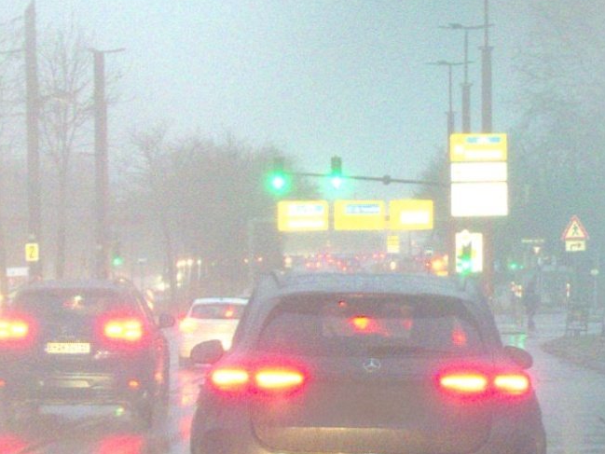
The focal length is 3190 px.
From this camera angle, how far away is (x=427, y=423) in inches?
625

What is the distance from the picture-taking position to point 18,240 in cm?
7748

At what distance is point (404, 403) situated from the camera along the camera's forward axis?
1595 cm

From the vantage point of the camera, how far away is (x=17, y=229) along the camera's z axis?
254 feet
